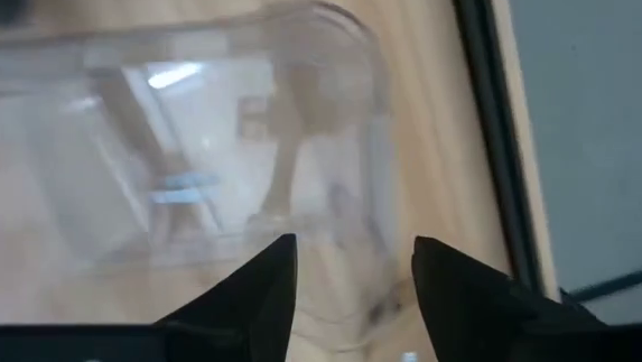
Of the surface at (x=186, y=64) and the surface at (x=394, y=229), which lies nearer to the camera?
surface at (x=186, y=64)
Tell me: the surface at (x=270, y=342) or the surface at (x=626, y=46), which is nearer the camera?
surface at (x=270, y=342)
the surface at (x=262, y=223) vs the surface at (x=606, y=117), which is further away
surface at (x=606, y=117)
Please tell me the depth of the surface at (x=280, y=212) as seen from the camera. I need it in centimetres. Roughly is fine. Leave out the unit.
31
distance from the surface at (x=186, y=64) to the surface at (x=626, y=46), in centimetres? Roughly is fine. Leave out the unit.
139
